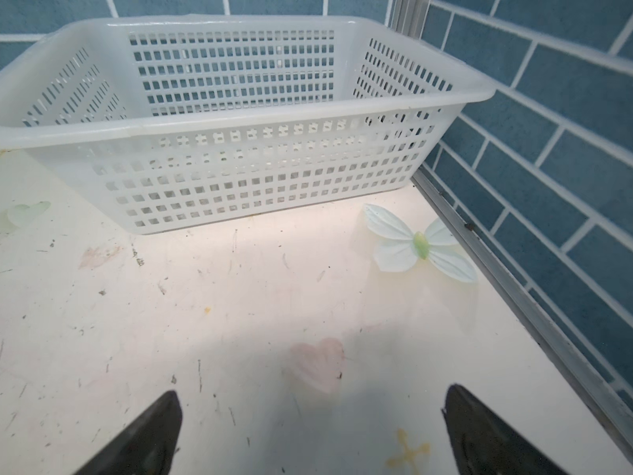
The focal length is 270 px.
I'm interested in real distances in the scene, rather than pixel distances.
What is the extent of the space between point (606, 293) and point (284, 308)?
25.3 cm

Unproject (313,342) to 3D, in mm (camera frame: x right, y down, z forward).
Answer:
(-2, 68, 181)

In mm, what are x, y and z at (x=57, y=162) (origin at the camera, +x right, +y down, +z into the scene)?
(-150, -41, 152)

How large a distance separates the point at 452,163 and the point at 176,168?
1.071 feet

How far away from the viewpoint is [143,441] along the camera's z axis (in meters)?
0.07

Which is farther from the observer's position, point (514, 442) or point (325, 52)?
point (325, 52)

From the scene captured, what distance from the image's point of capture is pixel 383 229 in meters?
0.26

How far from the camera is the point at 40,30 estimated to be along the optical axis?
0.962 ft

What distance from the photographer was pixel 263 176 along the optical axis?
0.21 m

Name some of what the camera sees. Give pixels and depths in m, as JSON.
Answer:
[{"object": "white basket", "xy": [235, 123], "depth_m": 0.158}]

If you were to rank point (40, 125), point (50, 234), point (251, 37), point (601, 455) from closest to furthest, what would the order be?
point (601, 455) → point (40, 125) → point (50, 234) → point (251, 37)

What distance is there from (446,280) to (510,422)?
96 millimetres

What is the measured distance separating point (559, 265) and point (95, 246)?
408 millimetres

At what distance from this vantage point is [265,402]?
15.4 centimetres

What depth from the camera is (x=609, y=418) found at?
18.5 centimetres

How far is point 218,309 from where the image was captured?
0.627ft

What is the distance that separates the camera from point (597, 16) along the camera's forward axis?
203mm

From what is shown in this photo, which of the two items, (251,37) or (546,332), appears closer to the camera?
(546,332)
